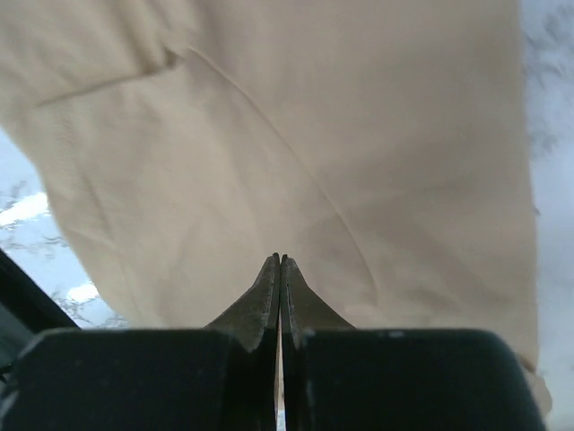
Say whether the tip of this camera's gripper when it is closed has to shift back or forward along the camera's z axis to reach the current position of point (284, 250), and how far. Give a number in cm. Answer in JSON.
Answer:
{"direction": "forward", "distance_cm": 5.3}

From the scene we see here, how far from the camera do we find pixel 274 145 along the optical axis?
0.570 ft

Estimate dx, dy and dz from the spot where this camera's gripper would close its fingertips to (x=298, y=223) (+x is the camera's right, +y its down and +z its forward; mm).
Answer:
(9, -17, 46)

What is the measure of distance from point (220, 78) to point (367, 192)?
91mm

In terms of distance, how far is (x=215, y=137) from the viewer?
166 mm

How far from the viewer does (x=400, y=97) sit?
157 millimetres

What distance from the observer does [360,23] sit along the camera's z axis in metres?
0.141

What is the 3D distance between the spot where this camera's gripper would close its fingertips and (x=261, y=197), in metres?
0.050

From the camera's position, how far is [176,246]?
20.4 centimetres

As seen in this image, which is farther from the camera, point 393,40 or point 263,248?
point 263,248

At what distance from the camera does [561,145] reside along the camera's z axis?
0.536ft

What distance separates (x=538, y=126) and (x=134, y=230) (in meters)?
0.211

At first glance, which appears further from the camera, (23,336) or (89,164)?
(23,336)

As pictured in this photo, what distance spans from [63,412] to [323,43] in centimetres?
15.1

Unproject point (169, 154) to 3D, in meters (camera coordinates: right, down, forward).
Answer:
(-0.057, -0.030, 0.173)

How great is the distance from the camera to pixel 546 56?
0.145 metres

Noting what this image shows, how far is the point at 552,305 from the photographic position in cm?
21.5

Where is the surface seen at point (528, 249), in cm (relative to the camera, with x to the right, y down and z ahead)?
(12.9, 1.7, 18.4)

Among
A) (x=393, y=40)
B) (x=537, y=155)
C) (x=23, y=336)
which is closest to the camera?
(x=393, y=40)

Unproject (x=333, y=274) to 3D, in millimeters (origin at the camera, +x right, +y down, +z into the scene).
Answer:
(28, 35, 210)

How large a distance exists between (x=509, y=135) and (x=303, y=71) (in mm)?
100

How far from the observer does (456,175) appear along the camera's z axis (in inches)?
6.80

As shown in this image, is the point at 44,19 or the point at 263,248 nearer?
the point at 44,19

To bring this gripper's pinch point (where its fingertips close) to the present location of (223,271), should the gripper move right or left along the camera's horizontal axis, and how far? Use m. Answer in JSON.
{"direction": "left", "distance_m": 0.035}

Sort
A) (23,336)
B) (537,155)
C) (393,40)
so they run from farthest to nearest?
(23,336), (537,155), (393,40)

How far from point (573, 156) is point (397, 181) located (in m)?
0.082
